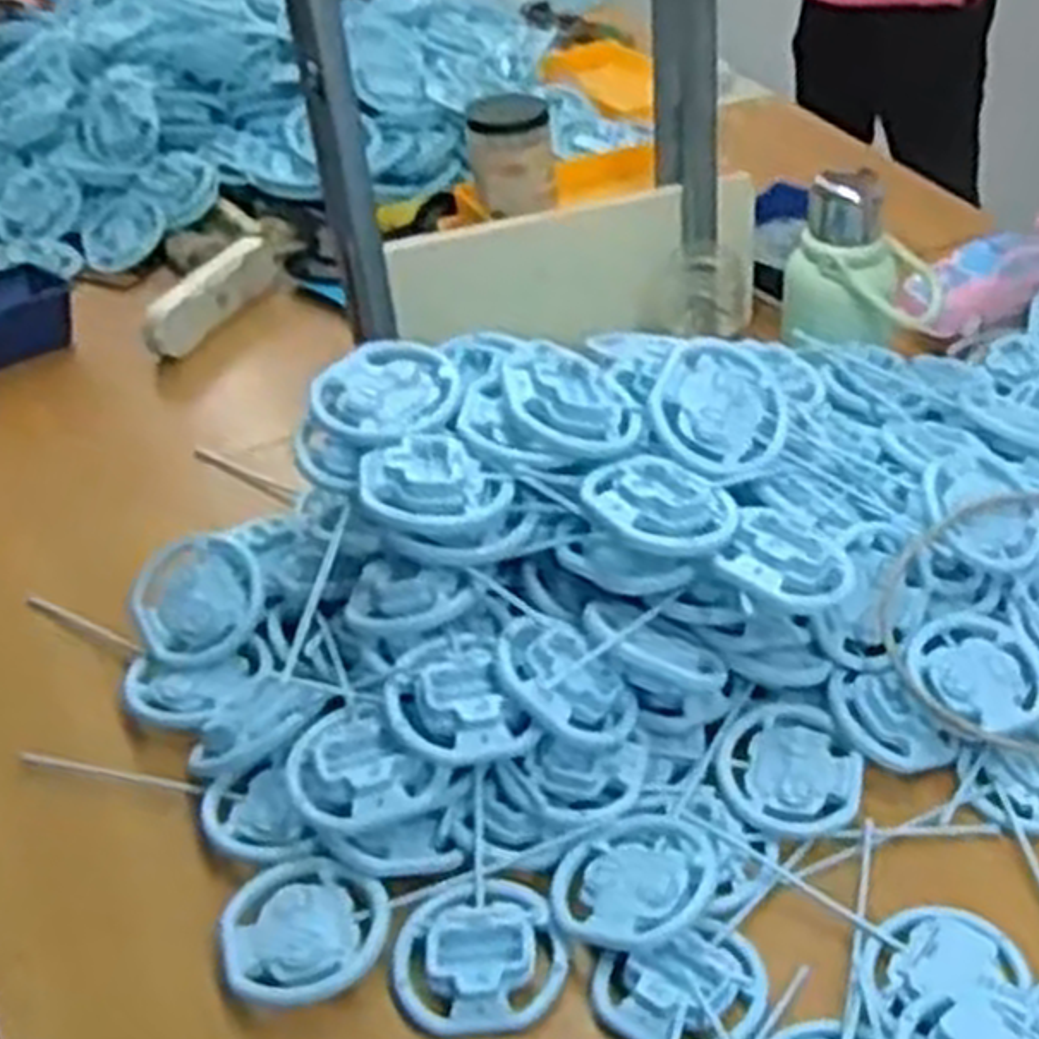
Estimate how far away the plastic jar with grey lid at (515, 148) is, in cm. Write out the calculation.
Edge pixels: (510, 92), (510, 218)
Physical size ≈ 12.7 cm
Apparent size = 218 − 92 = 126 px
Focal length ≈ 1340 px
Distance = focal length × physical size ÷ apparent size = 1340 × 12.7 ÷ 126 = 135.1 cm
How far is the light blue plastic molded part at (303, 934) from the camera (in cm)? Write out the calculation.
Edge pixels: (216, 934), (389, 934)
Physical size ≈ 10.7 cm
Apparent size = 389 − 216 = 173 px
Distance = focal length × physical size ÷ apparent size = 1340 × 10.7 ÷ 173 = 82.9 cm
